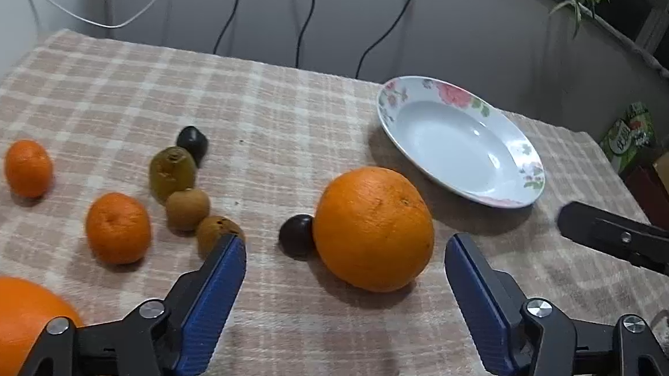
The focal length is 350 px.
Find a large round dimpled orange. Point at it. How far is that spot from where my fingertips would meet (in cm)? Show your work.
Where the fingertips would meet: at (345, 238), depth ≈ 13.1 cm
Large round dimpled orange: at (373, 227), depth ≈ 16.7 cm
Ahead = object depth − fingertip depth = 16.7 − 13.1 = 3.6 cm
Right of the fingertips ≈ 1.4 cm
Down from the fingertips ≈ 0.4 cm
Total distance = √(ahead² + right² + down²) = √(3.6² + 1.4² + 0.4²) = 3.9 cm
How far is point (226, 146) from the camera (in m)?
0.253
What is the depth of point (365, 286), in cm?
17.6
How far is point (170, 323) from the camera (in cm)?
6.7
